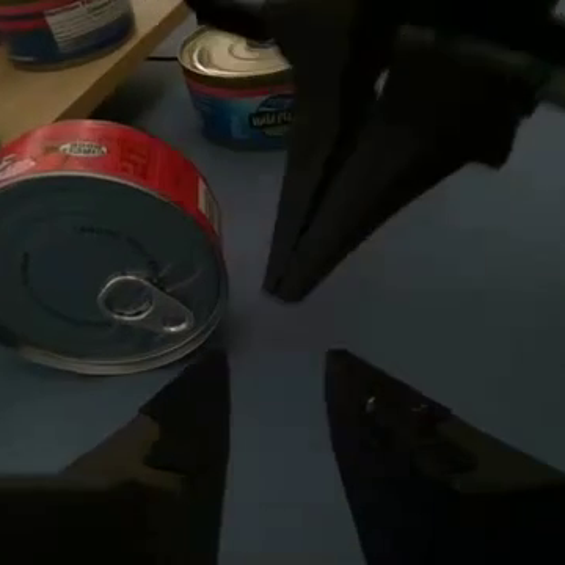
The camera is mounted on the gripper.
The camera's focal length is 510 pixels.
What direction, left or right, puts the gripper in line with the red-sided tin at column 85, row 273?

left

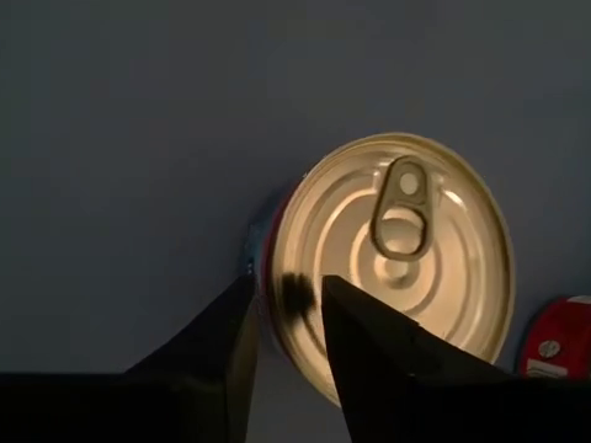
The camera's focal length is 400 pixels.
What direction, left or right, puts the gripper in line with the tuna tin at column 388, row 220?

right

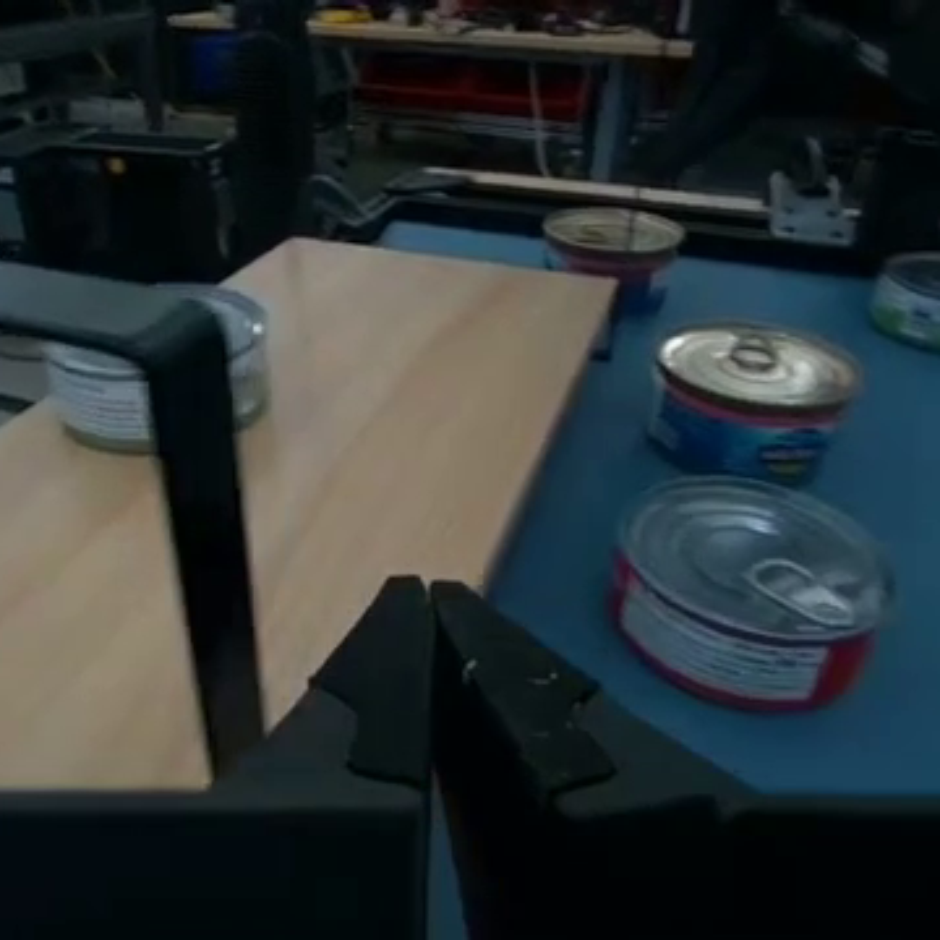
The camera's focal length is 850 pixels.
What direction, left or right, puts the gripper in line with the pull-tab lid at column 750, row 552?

right

